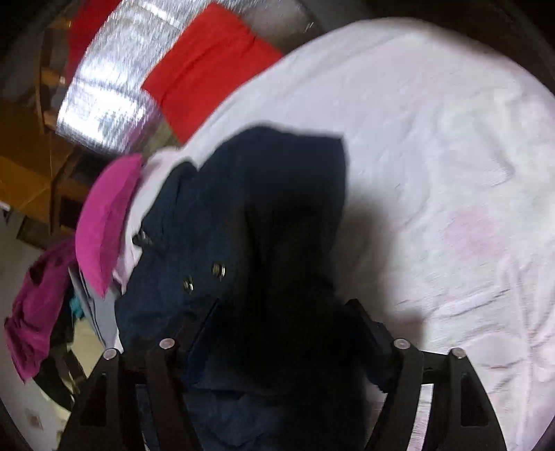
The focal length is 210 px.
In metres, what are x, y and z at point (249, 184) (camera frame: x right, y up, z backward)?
(-0.025, 0.046, -0.161)

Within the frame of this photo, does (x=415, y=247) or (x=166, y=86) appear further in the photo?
(x=166, y=86)

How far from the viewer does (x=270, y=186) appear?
5.99 inches

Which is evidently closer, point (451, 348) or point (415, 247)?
point (451, 348)

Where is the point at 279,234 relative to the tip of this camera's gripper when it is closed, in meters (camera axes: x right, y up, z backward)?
(-0.002, 0.043, -0.009)

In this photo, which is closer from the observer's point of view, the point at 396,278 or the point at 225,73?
the point at 396,278

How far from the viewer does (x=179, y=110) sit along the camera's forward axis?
1.653 feet

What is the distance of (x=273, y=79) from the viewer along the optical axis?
1.020 ft

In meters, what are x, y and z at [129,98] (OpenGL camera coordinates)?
(-0.603, 0.577, -0.533)

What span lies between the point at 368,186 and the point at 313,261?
0.228ft

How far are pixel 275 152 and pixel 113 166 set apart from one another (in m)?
0.561

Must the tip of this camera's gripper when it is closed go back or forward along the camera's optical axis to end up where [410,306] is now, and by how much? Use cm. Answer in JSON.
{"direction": "back", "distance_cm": 2.5}

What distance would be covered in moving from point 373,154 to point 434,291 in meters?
0.110

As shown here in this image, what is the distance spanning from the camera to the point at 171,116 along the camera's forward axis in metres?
0.523

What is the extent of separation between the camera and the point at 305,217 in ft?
0.451

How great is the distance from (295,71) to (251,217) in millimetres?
305

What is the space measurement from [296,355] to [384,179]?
5.08 inches

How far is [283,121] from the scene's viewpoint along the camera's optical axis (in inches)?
9.18

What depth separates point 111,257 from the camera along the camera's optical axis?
0.471 metres

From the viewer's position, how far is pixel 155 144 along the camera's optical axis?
0.773m

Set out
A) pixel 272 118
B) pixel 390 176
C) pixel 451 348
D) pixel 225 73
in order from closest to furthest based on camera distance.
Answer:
pixel 451 348 → pixel 390 176 → pixel 272 118 → pixel 225 73

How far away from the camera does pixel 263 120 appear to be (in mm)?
265

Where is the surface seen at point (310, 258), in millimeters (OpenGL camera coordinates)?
(18, -9, -129)

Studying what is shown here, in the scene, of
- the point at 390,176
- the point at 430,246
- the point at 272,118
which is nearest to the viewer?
the point at 430,246

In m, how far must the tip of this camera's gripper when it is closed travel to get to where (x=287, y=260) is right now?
0.027

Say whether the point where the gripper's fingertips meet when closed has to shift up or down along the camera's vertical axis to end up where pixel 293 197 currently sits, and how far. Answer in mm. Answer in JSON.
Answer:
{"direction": "up", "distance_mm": 68}

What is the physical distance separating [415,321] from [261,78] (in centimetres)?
48.2
